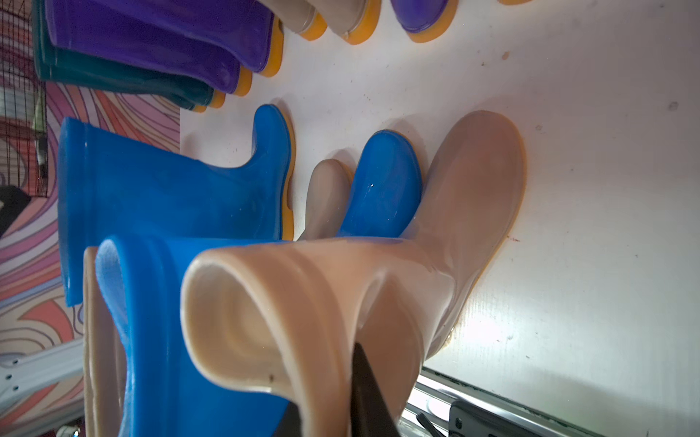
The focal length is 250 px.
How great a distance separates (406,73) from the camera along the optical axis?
1.023ft

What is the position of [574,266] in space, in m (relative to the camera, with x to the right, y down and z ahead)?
(0.211, 0.040, 0.219)

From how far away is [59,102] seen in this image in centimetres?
57.6

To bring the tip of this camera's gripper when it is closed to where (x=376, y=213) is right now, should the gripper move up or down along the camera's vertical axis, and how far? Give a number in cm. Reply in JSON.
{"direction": "up", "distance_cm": 5.6}

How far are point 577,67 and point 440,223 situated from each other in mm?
178

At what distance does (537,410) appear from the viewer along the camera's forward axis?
230 millimetres

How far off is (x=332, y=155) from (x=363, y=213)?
141 millimetres

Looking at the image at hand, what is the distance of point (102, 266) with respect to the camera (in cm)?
11.7

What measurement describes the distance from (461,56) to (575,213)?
189mm

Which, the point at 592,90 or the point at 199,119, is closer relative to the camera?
the point at 592,90

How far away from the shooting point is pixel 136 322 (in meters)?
0.098

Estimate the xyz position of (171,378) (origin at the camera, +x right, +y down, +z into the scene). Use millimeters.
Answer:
(-71, 64, 105)

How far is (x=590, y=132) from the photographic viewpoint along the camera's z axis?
0.697 feet

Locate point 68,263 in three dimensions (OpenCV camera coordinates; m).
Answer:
(-0.239, 0.038, 0.218)

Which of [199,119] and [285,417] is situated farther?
[199,119]

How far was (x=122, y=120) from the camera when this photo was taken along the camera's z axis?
0.673 meters

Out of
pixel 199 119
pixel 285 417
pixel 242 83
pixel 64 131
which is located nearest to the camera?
pixel 285 417

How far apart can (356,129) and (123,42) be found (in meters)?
0.349

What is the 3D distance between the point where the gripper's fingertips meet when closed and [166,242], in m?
0.095

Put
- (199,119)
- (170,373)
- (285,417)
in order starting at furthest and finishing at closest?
(199,119), (170,373), (285,417)

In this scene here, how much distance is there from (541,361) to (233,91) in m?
0.611

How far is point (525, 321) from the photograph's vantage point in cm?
23.9

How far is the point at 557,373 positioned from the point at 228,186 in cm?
41.1

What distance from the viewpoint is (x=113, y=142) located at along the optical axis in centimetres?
24.8

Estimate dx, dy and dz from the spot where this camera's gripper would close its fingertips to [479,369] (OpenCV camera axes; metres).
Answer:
(0.152, 0.103, 0.169)

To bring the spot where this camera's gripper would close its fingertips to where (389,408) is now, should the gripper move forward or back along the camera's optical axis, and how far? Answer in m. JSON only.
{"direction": "back", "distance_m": 0.031}
